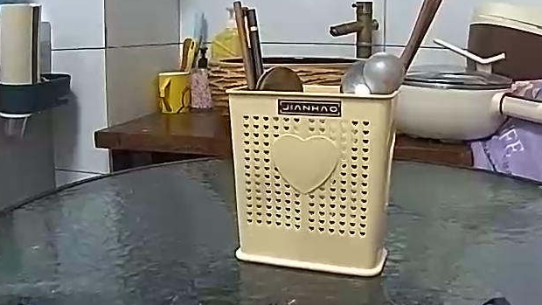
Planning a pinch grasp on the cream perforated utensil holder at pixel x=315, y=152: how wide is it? 13.4 cm
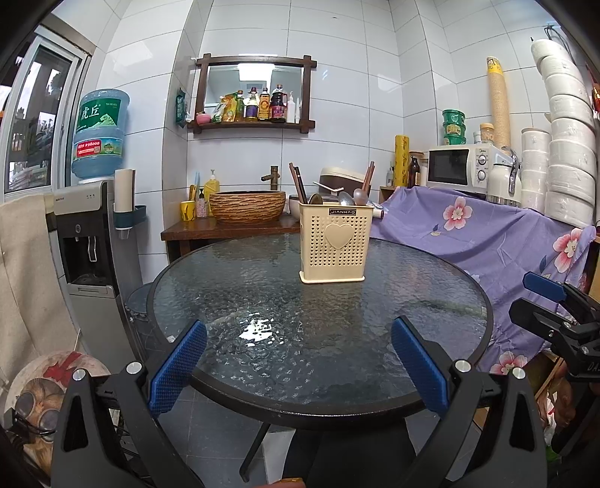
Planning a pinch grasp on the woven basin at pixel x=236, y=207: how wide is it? 14.1 cm
